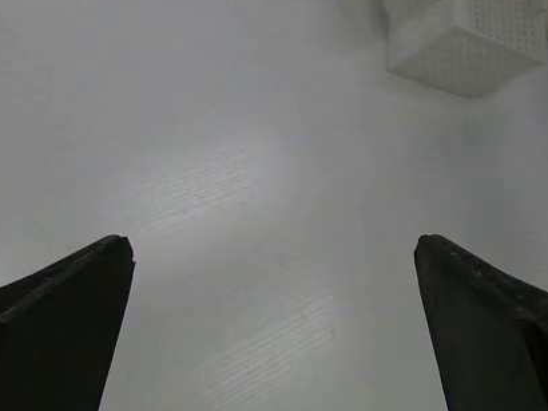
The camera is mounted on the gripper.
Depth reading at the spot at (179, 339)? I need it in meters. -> Close to 0.392 m.
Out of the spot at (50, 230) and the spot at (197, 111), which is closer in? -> The spot at (50, 230) is the nearer one.
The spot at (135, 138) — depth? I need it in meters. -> It's 0.406 m away.
